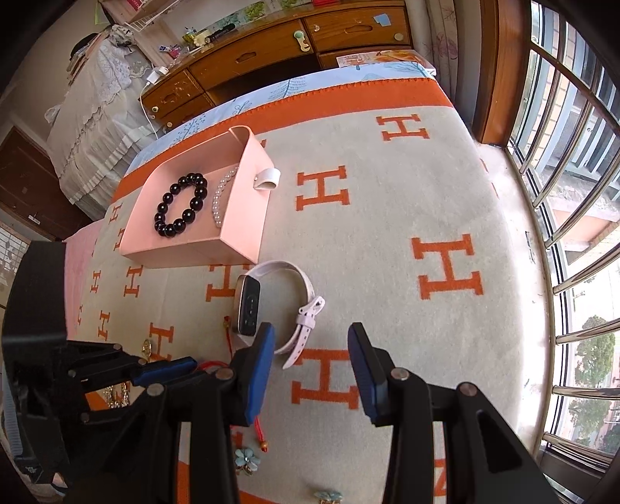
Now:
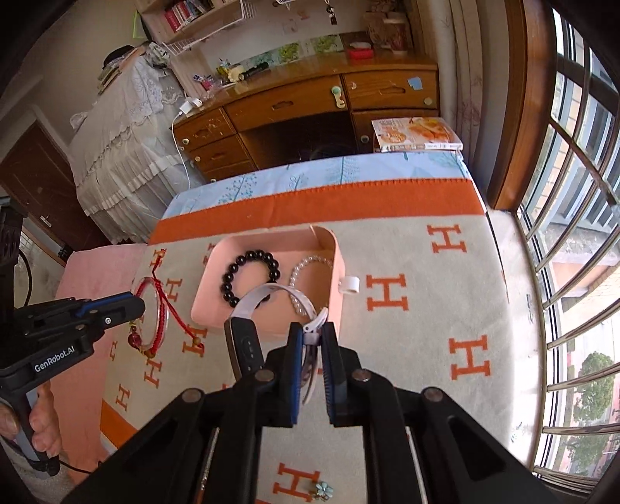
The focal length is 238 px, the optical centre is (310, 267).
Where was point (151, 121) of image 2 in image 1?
[121, 97]
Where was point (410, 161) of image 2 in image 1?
[363, 70]
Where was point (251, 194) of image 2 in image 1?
[197, 131]
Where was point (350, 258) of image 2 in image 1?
[281, 158]
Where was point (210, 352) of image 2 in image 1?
[143, 289]
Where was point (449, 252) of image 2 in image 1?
[404, 138]
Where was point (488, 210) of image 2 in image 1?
[475, 144]
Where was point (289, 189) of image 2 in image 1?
[231, 116]
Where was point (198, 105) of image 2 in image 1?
[165, 72]
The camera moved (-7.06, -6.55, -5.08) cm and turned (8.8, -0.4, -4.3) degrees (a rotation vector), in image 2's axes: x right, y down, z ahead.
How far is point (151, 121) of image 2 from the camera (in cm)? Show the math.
In image 1: (121, 97)
Lens distortion: too large to triangulate
Depth by eye ~ 85.8 cm
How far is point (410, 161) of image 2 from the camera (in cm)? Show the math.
In image 1: (363, 70)
Lens distortion: too large to triangulate
Depth by eye ~ 35.1 cm
